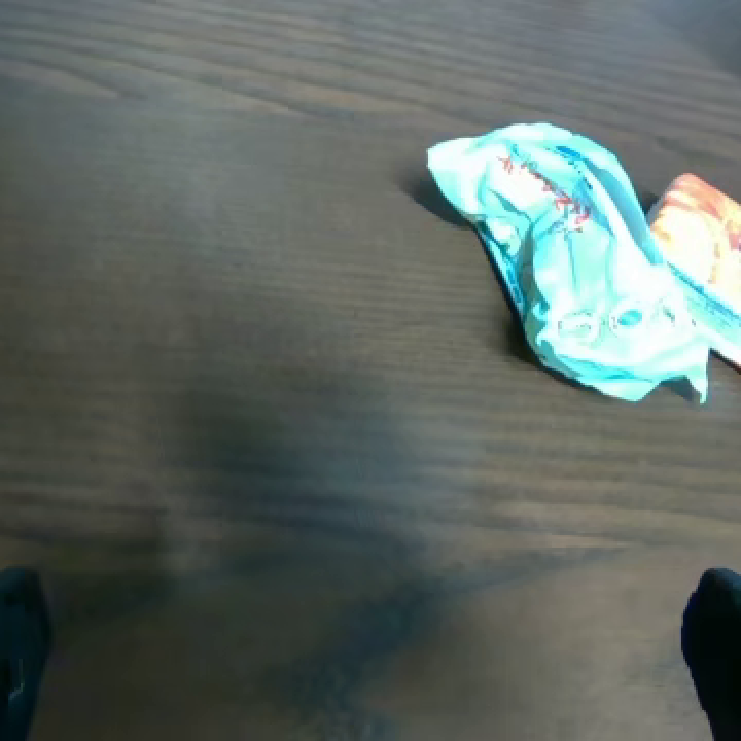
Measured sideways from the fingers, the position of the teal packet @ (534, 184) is 6.0 centimeters right.
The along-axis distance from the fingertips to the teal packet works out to 15.9 centimeters.
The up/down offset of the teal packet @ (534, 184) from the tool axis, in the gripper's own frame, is 3.0 centimeters up.
